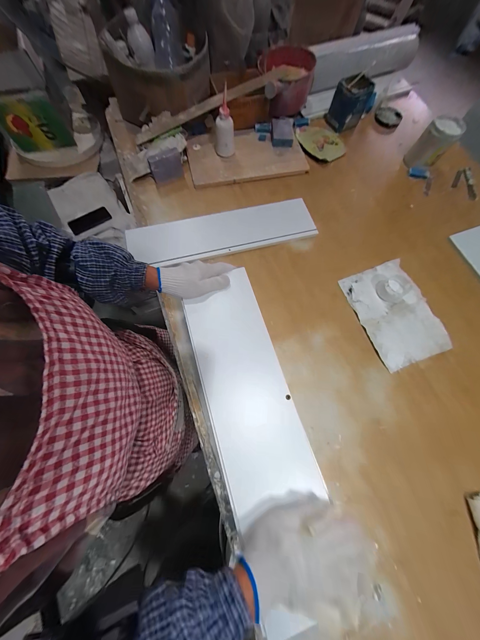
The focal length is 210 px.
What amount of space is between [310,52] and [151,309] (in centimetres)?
131.7

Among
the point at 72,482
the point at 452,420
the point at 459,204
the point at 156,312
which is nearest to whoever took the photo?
the point at 72,482

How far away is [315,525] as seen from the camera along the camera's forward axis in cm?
27.7

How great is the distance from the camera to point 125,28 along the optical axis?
2.104 feet

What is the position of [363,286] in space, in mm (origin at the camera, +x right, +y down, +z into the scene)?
(350, -94, 582)

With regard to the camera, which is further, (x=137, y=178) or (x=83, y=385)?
(x=137, y=178)

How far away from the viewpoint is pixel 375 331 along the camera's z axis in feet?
1.774

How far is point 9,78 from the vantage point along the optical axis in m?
0.826

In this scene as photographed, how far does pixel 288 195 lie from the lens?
69.4cm

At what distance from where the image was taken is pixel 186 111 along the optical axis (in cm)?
66.6

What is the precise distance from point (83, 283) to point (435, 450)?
0.787m

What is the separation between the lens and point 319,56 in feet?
2.194

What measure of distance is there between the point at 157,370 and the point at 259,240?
448 millimetres

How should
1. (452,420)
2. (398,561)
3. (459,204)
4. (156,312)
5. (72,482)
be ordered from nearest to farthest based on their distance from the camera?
(72,482)
(398,561)
(452,420)
(459,204)
(156,312)

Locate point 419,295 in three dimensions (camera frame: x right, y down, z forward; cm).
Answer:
(49.9, -6.8, 57.2)

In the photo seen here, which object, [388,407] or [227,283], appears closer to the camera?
[227,283]

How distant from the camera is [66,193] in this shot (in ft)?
3.143

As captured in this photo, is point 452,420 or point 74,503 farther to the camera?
point 452,420

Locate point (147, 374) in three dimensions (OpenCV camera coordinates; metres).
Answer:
(-0.161, 0.096, 0.358)

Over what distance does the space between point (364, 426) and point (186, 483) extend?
1061 millimetres

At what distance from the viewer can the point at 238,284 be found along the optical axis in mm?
433

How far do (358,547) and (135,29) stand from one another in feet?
4.479

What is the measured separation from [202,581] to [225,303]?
39.2 cm
